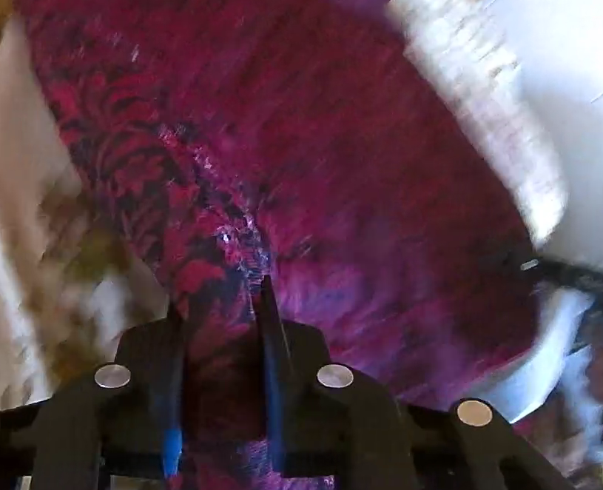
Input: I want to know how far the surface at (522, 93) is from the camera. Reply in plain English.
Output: Roughly 1159 millimeters.
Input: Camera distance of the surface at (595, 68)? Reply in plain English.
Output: Close to 982 millimeters.
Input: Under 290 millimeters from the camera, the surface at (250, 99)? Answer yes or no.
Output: Yes
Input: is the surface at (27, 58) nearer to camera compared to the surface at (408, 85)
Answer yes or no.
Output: Yes
